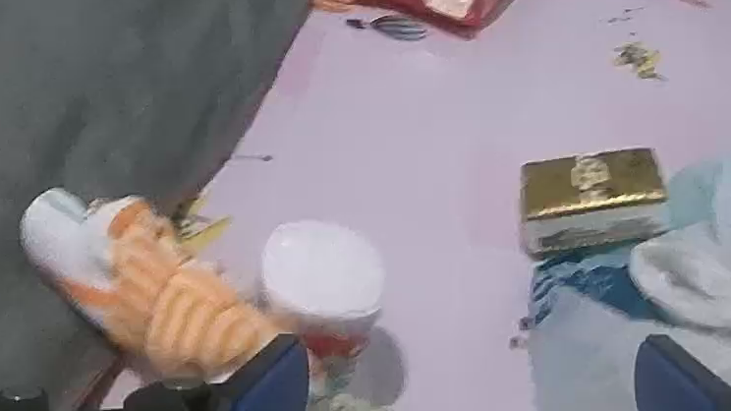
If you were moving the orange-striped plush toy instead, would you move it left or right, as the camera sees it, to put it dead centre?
Right
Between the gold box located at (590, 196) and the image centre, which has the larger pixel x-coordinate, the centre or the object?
The object
